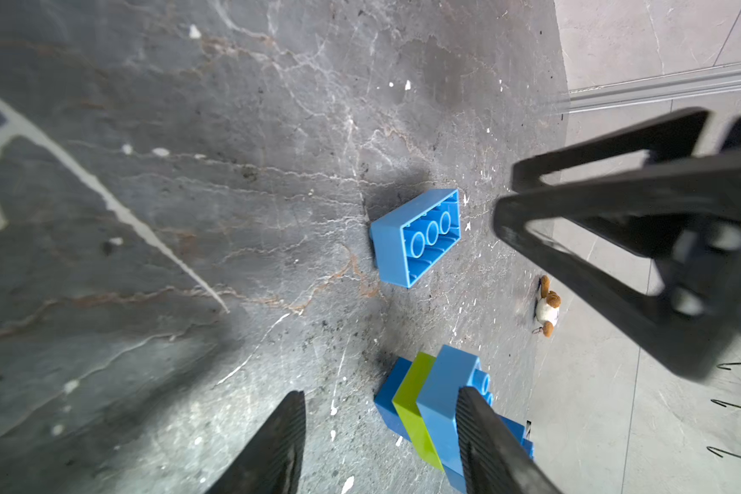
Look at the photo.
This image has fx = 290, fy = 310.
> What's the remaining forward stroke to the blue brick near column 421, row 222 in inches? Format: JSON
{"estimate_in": 3.4}
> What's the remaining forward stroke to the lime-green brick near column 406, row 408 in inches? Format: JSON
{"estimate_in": 1.4}
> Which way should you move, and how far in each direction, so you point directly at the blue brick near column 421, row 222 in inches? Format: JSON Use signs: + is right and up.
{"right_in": 0.9, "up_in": 1.1}
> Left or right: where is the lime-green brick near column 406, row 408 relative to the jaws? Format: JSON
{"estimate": "right"}
